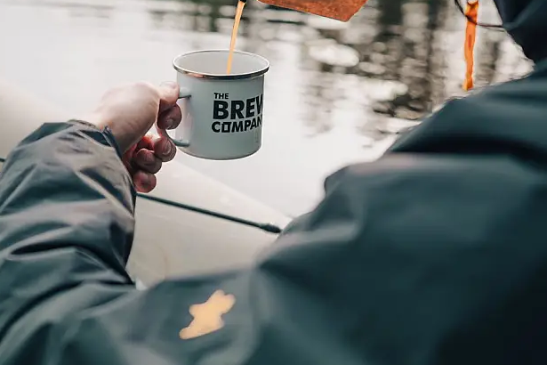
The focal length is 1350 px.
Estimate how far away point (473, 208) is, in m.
0.700
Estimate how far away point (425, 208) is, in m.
0.706
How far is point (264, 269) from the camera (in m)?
0.733
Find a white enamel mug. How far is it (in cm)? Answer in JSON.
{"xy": [220, 104], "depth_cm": 113.5}
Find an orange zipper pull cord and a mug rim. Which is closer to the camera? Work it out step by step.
Orange zipper pull cord: at (470, 35), depth ≈ 101.7 cm
Mug rim: at (221, 75), depth ≈ 113.2 cm
Compare the depths: 101.7 < 113.2
Closer to the camera: orange zipper pull cord
